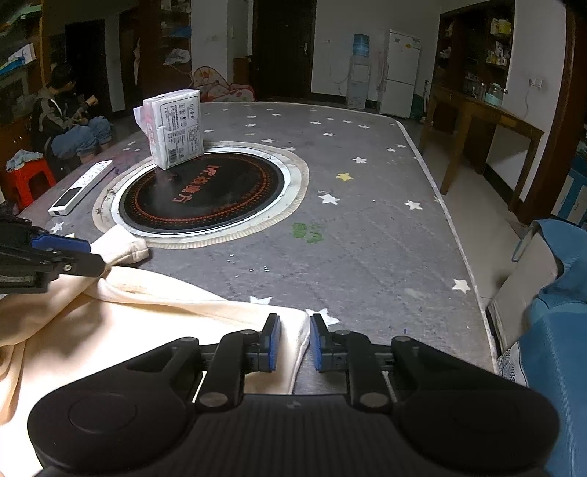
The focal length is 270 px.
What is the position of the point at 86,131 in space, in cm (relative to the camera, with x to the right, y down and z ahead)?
(-138.3, -82.2, 129.1)

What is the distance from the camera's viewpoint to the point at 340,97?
4001 millimetres

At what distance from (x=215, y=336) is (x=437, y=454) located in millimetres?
151

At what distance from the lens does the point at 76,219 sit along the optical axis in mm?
286

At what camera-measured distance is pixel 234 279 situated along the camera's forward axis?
0.225m

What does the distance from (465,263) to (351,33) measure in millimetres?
4684

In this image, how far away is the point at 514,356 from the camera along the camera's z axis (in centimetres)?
64.6

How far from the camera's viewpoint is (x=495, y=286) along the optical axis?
3.737 ft

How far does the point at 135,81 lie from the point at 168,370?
168.54 inches

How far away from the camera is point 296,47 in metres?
3.537

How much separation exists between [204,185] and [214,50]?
4.022m

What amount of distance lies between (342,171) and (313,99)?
4450 millimetres

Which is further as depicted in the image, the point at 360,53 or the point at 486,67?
the point at 360,53

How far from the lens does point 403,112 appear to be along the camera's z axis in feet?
11.796

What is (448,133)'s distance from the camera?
3374 millimetres

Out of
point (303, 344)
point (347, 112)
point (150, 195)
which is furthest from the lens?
point (347, 112)

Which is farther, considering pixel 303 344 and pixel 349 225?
pixel 349 225

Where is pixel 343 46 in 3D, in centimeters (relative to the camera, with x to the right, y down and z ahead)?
(81.6, -334.3, 341.1)

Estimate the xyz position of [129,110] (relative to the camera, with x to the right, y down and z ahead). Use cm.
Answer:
(-252.0, -220.9, 321.7)

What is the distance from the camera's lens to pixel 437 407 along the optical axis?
0.157ft

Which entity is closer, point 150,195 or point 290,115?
point 150,195

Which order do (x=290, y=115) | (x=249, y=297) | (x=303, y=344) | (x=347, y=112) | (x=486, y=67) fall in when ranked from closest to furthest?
(x=303, y=344), (x=249, y=297), (x=290, y=115), (x=347, y=112), (x=486, y=67)

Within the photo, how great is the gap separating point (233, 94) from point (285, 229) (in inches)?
129.55
